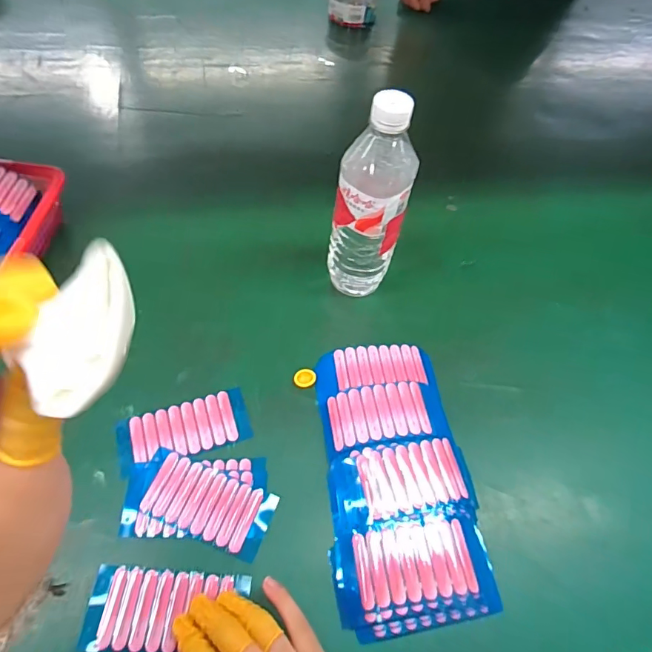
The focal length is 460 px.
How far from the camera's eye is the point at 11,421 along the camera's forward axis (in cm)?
16.5

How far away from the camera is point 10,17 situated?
849 millimetres

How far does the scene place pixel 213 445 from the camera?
428mm

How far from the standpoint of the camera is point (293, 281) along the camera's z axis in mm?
566

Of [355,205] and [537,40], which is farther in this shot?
[537,40]

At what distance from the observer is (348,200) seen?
425 millimetres

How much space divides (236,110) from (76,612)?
66.5 cm

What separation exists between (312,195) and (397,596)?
48.4 centimetres

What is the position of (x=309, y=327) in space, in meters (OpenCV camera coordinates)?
(-0.019, 0.001, 0.529)

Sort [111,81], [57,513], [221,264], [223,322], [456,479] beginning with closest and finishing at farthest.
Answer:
[57,513]
[456,479]
[223,322]
[221,264]
[111,81]

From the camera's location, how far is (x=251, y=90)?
2.498 feet

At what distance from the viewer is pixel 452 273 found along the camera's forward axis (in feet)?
1.86

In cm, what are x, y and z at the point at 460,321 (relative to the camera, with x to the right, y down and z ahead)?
(15.4, -0.5, 53.3)

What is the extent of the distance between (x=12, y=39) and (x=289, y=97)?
0.51m

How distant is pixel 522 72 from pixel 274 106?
31.73 inches

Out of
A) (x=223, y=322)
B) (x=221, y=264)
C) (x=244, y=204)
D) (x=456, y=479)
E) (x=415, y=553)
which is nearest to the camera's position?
(x=415, y=553)

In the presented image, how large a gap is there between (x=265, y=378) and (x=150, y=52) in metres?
0.66

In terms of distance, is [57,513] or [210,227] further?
[210,227]

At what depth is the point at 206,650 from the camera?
324mm

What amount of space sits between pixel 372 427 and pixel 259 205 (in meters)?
0.36

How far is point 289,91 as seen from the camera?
75.7 centimetres

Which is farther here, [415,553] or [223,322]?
[223,322]

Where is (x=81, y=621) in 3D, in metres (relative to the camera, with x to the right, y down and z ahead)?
(-0.182, 0.220, 0.350)
